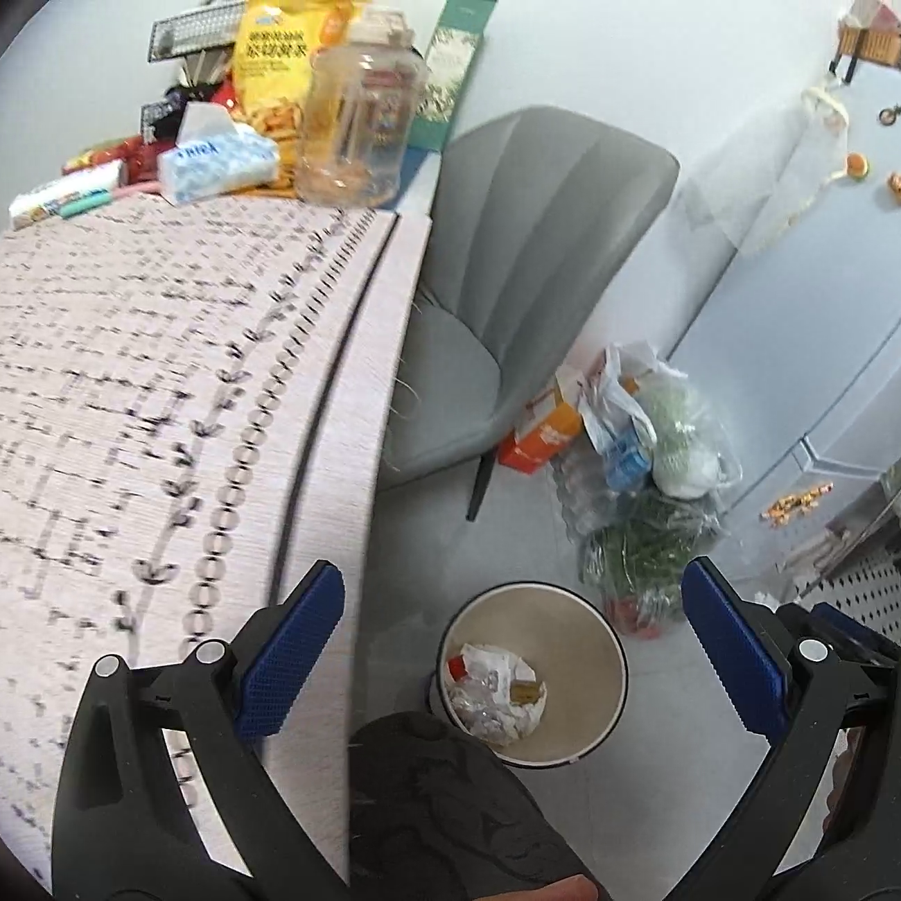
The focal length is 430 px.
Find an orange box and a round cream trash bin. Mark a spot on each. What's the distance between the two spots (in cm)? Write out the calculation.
Orange box: pixel (551, 423), depth: about 104.8 cm
Round cream trash bin: pixel (551, 627), depth: about 57.8 cm
Difference in the image plane: about 31.9 cm
Depth difference = 104.8 - 57.8 = 47.0 cm
Straight-line distance = sqrt(difference in the image plane^2 + depth difference^2) = sqrt(31.9^2 + 47.0^2) = 56.8 cm
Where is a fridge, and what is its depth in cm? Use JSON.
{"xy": [832, 345], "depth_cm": 62.6}
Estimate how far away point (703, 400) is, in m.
0.858
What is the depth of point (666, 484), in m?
0.854
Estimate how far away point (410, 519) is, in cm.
98.6
